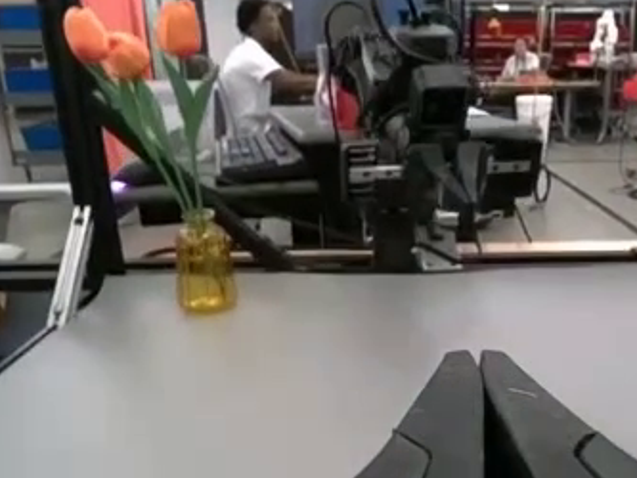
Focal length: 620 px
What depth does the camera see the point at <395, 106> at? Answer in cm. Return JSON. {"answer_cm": 62.7}
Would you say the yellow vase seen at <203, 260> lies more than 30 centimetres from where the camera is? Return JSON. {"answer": true}
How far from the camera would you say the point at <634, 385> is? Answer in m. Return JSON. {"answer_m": 0.511}
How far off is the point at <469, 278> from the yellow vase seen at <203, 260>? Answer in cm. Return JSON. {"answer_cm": 34.1}
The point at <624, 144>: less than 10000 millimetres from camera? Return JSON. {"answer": true}
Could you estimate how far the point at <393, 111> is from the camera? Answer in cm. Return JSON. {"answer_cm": 62.8}
